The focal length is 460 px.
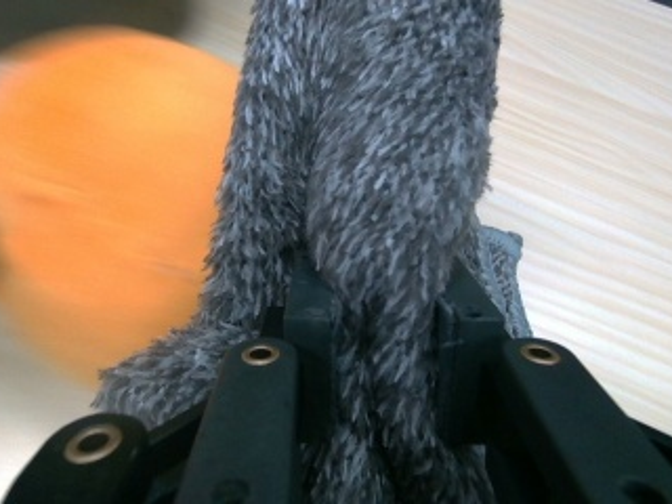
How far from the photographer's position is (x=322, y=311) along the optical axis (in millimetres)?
76

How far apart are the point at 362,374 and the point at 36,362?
0.18 metres

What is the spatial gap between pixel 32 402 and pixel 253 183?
16.5 centimetres

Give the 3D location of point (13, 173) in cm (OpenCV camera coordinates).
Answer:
(-9.4, -2.3, 13.2)

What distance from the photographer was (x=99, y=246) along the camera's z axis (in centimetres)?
13.1

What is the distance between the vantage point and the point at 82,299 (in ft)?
0.42

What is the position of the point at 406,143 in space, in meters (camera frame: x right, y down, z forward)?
(0.013, -0.019, 0.082)

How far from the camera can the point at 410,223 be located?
80 mm

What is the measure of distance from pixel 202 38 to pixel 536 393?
0.29 meters

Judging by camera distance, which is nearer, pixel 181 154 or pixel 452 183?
pixel 452 183

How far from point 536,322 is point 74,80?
8.59 inches

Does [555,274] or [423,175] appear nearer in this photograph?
[423,175]

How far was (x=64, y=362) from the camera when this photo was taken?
0.444ft

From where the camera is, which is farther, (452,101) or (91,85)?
(91,85)

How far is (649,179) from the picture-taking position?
10.74 inches

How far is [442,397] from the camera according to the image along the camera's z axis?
0.08 meters

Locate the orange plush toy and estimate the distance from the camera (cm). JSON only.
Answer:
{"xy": [87, 198], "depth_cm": 13.3}

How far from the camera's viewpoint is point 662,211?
263 millimetres
